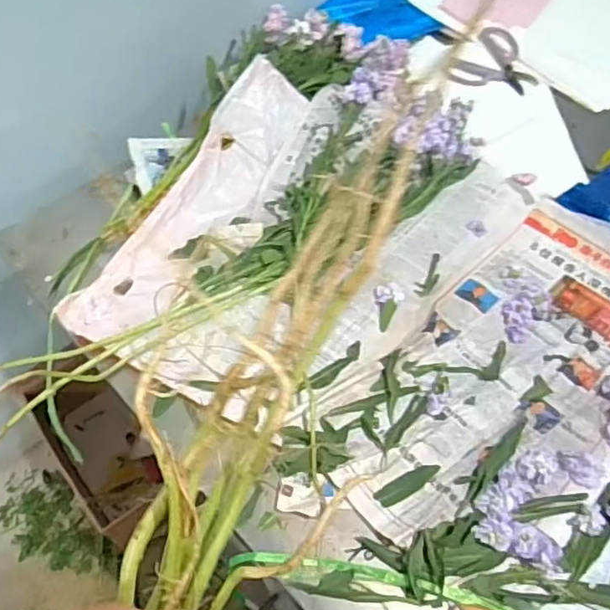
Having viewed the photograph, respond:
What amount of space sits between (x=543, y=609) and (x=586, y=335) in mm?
357

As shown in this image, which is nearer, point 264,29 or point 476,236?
point 476,236

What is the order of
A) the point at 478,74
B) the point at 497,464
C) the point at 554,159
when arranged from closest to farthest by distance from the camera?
1. the point at 497,464
2. the point at 554,159
3. the point at 478,74

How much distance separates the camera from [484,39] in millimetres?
1165

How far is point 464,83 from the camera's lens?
111.4cm

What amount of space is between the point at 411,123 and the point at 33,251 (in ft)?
2.06

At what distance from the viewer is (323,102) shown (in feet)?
3.23

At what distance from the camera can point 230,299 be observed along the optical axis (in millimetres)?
790

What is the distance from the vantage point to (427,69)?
1.13 meters

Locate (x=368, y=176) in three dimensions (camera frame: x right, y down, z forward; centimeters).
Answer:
(9.6, -19.9, 95.2)

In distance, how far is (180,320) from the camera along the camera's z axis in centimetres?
77.1

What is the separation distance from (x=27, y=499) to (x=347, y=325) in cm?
108.6

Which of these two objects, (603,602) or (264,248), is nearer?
(603,602)

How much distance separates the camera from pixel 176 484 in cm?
26.9

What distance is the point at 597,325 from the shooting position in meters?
0.82

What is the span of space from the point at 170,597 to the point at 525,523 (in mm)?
490

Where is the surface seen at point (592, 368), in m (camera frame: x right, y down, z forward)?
(0.358, 0.081, 0.776)

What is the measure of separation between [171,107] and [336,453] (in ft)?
2.49

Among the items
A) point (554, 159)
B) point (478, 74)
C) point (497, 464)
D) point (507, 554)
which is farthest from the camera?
point (478, 74)

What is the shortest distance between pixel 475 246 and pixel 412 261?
0.341ft

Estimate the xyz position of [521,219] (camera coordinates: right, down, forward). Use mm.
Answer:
(319, -125, 923)

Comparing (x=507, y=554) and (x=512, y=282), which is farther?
(x=512, y=282)

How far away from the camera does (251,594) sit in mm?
1093
